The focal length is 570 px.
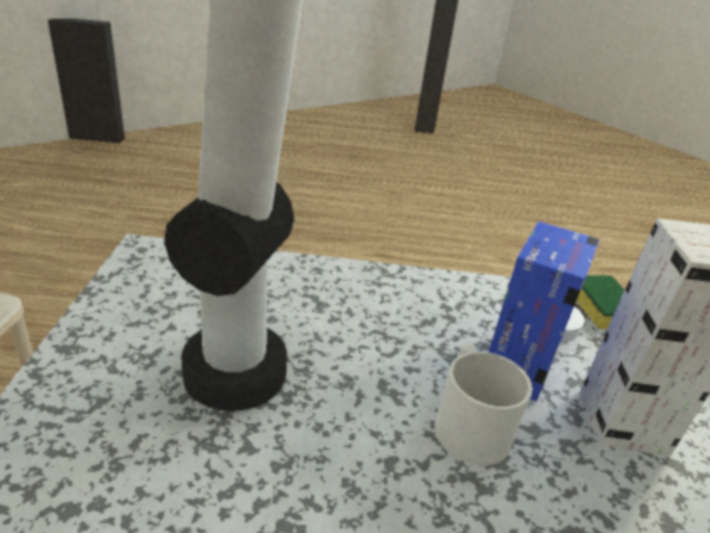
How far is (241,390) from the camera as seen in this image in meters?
0.54

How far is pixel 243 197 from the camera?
45.4 cm

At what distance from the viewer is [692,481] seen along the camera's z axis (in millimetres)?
555

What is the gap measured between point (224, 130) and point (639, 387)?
1.410 feet

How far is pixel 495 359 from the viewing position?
0.56 metres

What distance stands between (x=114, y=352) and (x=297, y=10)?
1.366 ft

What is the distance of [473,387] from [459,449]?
0.232 feet

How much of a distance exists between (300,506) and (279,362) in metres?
0.15

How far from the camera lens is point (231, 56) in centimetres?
39.2

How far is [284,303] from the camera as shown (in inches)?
28.36

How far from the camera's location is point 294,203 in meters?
2.54

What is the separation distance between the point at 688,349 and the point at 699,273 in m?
0.08

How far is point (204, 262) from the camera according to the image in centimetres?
47.6

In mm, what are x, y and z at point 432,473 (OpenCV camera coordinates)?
(70, 190, 528)

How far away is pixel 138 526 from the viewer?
45.0cm

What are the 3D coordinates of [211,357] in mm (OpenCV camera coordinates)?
(-143, 91, 556)

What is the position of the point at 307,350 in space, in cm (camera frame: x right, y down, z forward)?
(-5.6, 9.7, 64.9)
